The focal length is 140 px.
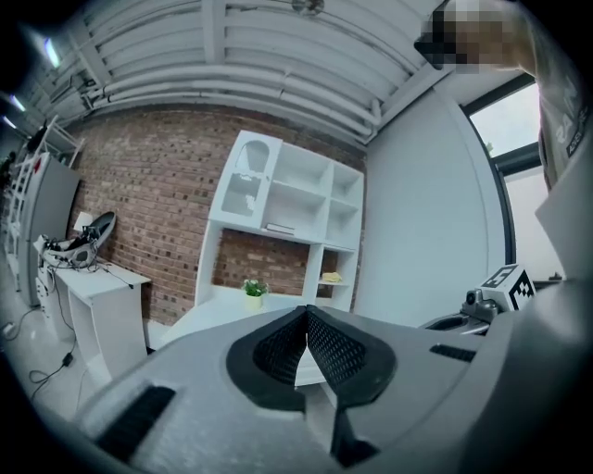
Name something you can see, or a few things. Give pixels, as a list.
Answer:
- tall pale window pane (520, 125)

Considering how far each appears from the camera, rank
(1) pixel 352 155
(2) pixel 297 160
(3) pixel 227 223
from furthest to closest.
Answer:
(1) pixel 352 155
(2) pixel 297 160
(3) pixel 227 223

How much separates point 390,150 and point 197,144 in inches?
71.25

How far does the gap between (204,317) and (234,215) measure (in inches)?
22.20

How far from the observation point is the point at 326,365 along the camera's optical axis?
73 millimetres

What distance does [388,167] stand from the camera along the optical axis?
3.708 feet

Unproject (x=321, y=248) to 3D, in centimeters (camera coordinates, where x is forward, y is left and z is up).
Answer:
(88.3, -14.1, -7.5)

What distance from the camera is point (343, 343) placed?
0.066m

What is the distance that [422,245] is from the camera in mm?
761

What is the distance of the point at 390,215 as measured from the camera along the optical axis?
1073mm

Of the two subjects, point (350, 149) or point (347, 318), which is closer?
point (347, 318)

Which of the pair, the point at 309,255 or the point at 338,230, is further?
the point at 338,230

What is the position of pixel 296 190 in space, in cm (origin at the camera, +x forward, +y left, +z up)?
(89.7, 1.9, 30.7)

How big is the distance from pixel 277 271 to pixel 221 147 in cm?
118.6

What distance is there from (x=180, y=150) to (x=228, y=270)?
1159 mm

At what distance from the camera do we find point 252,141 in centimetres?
79.2

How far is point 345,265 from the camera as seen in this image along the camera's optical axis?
41.10 inches

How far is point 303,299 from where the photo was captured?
99.7 centimetres
